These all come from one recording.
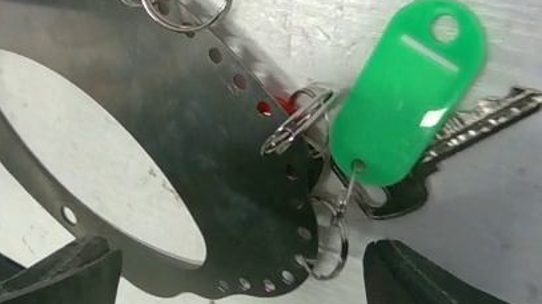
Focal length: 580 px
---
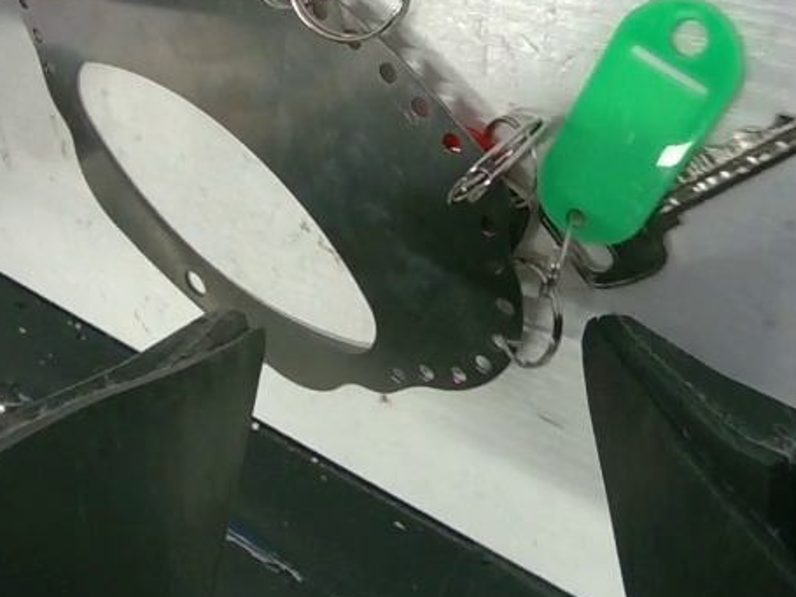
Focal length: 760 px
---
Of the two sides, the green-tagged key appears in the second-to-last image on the right.
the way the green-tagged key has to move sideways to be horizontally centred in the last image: left.
